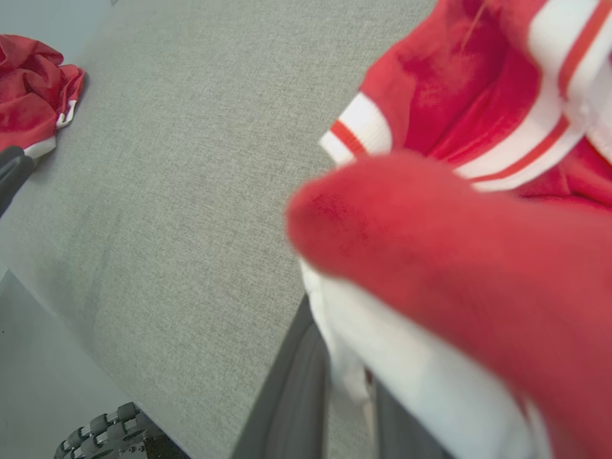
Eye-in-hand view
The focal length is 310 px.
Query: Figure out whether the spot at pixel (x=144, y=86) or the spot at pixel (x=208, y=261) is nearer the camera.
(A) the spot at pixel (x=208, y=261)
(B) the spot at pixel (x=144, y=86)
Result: (A) the spot at pixel (x=208, y=261)
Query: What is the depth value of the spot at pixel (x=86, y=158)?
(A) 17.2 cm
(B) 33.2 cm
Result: (B) 33.2 cm
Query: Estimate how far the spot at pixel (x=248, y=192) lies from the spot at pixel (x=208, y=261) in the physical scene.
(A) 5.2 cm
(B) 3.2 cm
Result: (A) 5.2 cm
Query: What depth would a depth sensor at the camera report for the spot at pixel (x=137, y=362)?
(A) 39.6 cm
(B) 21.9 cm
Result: (B) 21.9 cm
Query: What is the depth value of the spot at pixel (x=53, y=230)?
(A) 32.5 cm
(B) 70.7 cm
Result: (A) 32.5 cm
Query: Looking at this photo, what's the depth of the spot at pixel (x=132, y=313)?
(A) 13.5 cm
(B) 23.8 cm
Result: (B) 23.8 cm
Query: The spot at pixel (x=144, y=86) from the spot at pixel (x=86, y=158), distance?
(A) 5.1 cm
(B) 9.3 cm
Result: (B) 9.3 cm
